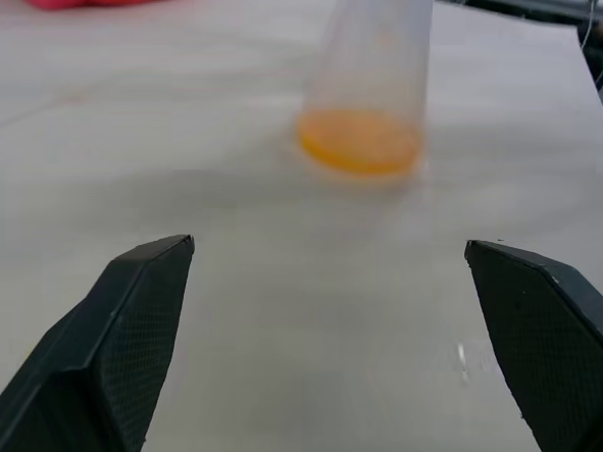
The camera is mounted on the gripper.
The spot at pixel (121, 430) has a depth from the camera of 6.3 cm.
From the viewpoint of this photo, the spot at pixel (519, 257) is 8.0 cm away.
Judging by eye, the spot at pixel (562, 283) is 6.9 cm from the camera.
